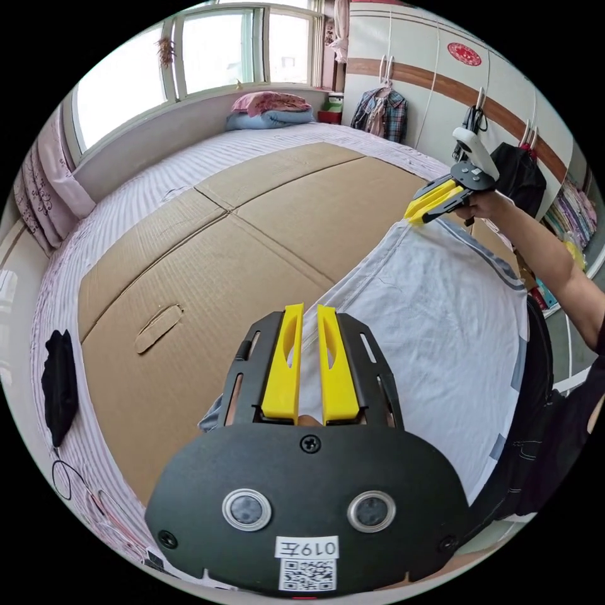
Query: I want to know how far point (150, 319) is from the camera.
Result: 0.266m
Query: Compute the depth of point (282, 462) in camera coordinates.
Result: 0.042m
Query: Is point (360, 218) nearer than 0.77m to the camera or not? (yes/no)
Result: yes
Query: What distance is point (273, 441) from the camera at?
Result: 0.048m
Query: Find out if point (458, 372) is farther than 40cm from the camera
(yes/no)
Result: no
